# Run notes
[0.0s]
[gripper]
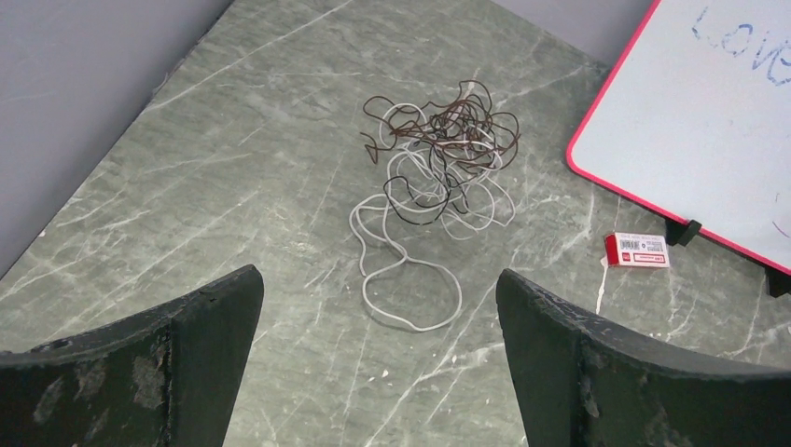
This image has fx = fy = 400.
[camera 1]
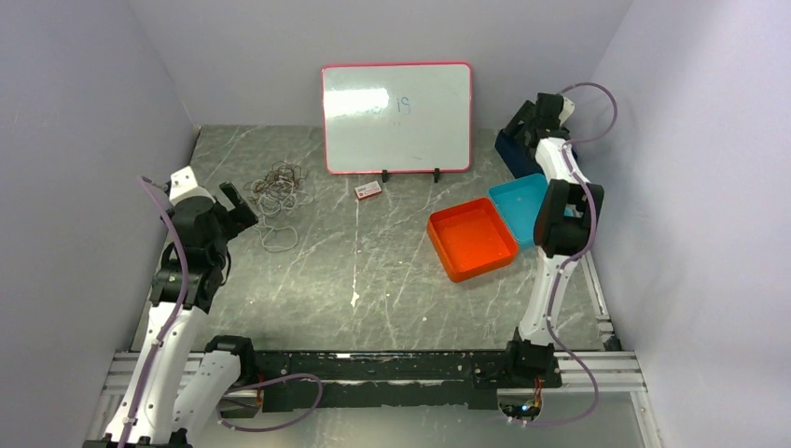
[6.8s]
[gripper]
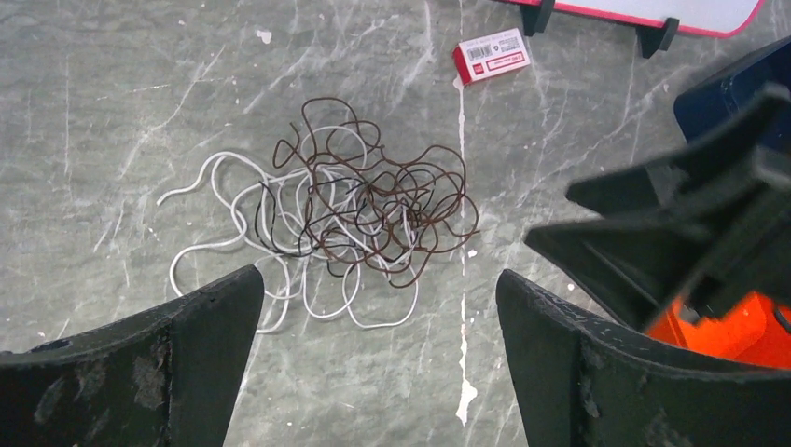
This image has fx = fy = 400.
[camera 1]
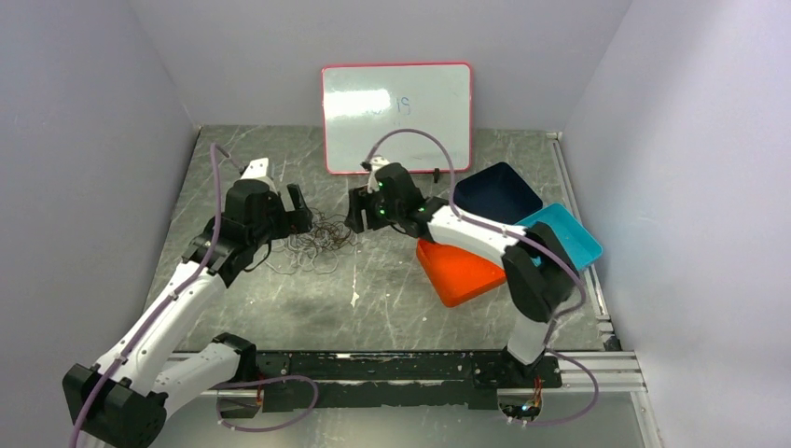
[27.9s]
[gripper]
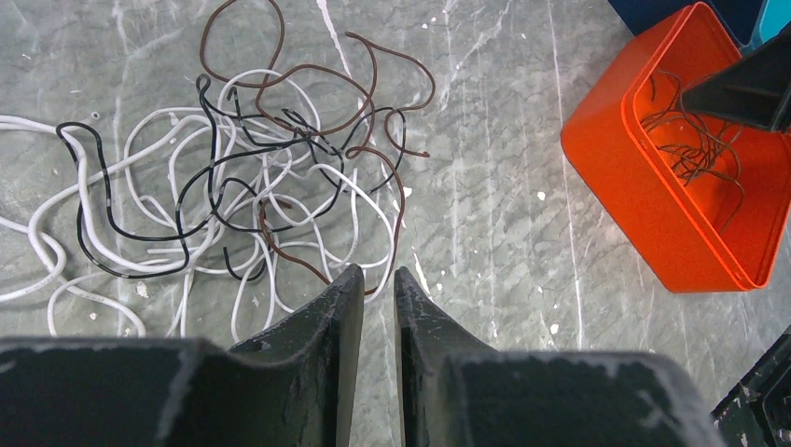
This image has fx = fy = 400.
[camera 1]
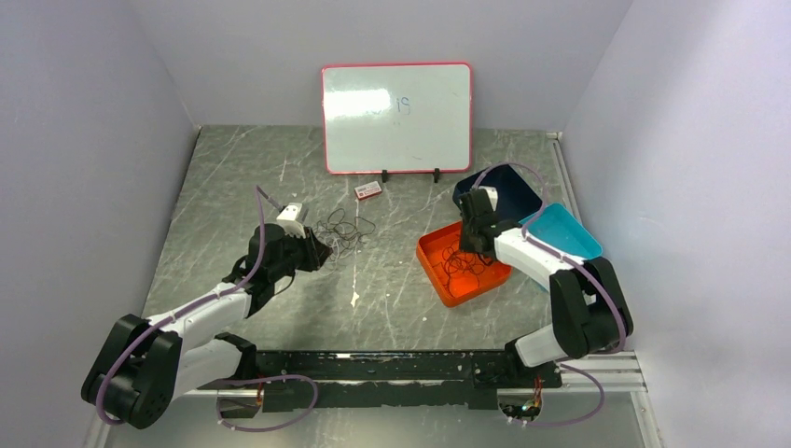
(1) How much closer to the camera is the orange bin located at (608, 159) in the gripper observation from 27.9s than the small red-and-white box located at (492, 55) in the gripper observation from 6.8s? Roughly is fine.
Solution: 3 in
